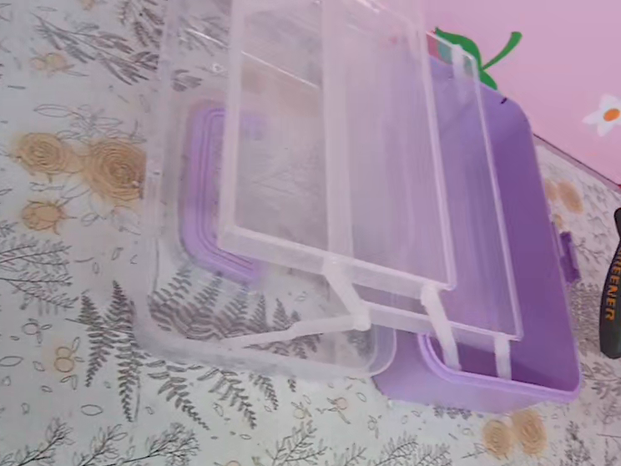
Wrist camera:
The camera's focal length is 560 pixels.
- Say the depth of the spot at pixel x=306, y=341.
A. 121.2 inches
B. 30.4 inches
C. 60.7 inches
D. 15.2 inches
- D.
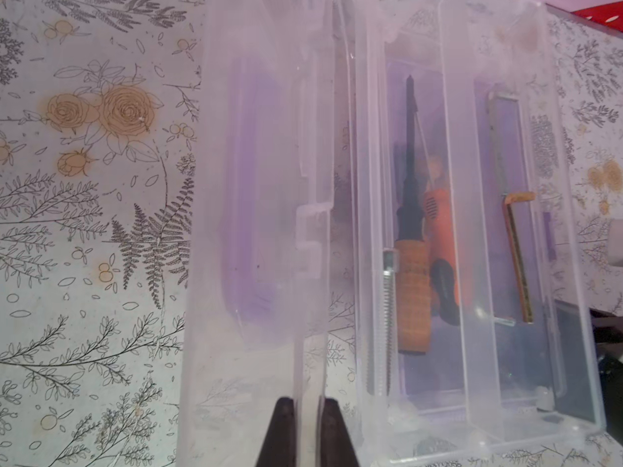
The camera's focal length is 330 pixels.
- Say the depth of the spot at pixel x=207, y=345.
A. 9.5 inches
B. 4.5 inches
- A.
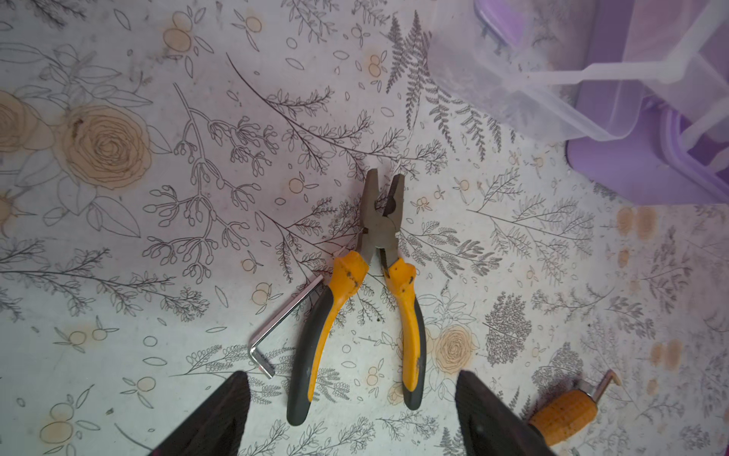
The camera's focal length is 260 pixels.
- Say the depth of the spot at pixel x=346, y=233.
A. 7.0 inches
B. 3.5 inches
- A.
